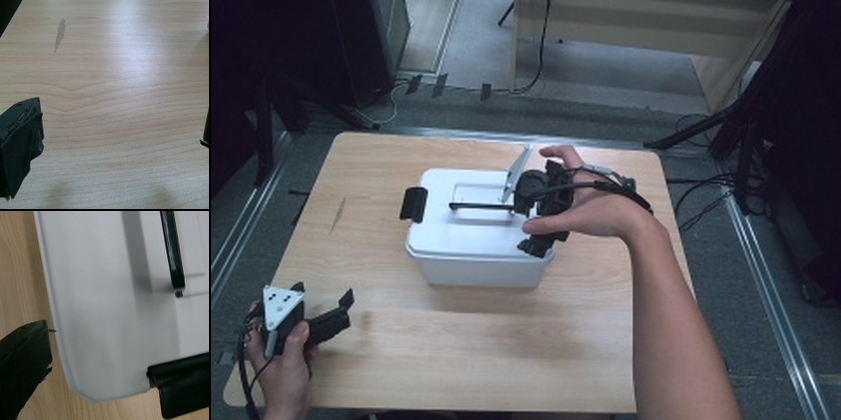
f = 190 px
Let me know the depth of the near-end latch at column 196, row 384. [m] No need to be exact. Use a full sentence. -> From the viewpoint of this photo, the near-end latch at column 196, row 384 is 0.12 m away.
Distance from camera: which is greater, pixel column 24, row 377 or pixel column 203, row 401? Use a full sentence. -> As for pixel column 24, row 377 and pixel column 203, row 401, the farther away is pixel column 203, row 401.
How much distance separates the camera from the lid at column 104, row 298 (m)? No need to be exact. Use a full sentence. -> In this image, the depth of the lid at column 104, row 298 is roughly 0.13 m.
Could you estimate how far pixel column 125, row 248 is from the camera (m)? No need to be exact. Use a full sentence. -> From the lens, pixel column 125, row 248 is about 0.13 m away.
